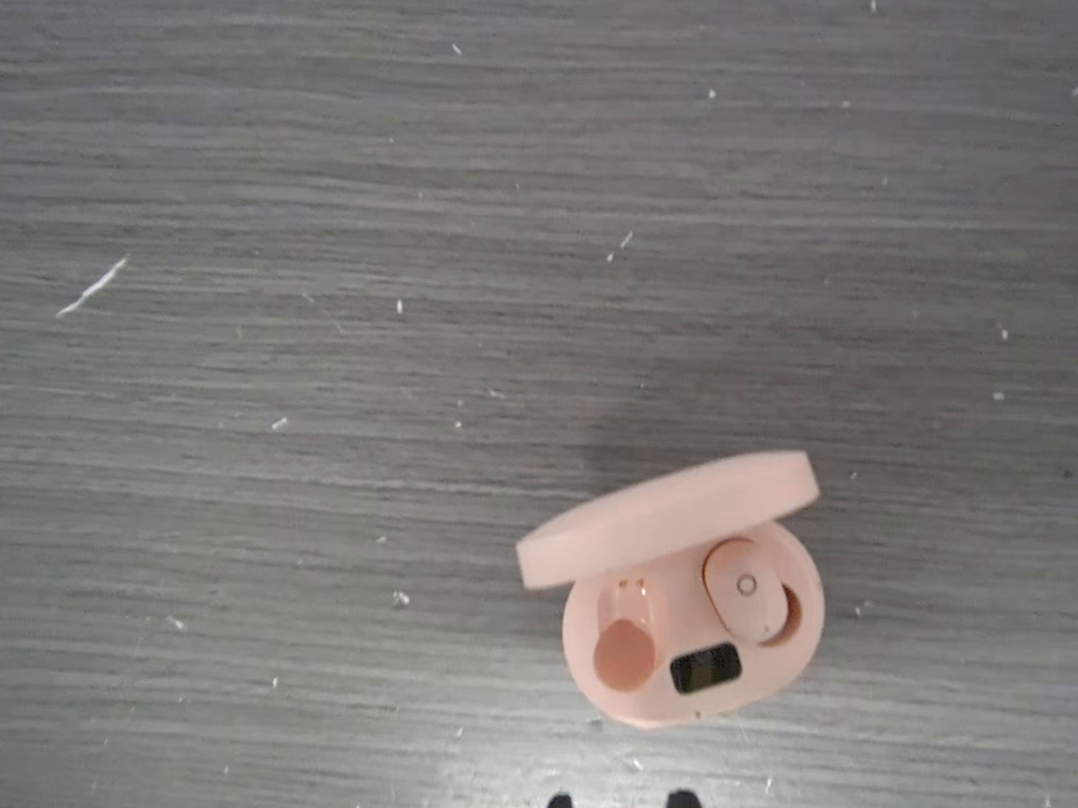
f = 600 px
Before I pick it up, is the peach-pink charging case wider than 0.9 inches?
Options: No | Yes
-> Yes
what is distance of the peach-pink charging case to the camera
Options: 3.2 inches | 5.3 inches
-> 5.3 inches
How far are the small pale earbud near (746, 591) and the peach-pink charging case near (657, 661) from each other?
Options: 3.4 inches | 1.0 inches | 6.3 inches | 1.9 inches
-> 1.0 inches
